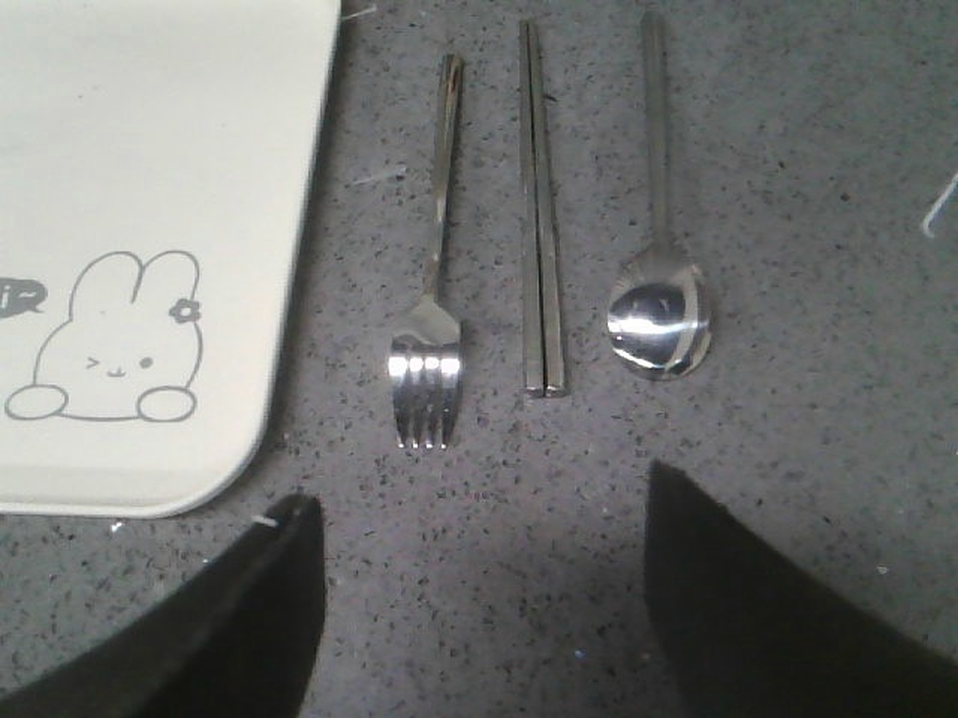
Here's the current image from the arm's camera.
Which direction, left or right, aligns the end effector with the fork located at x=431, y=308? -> Looks like left.
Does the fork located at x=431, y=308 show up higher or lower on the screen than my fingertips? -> The fork located at x=431, y=308 is higher in the image.
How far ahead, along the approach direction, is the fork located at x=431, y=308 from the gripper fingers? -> Roughly 6.4 inches ahead of the tips.
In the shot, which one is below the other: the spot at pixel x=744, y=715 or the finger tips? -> In the shot, the spot at pixel x=744, y=715 is below the finger tips.
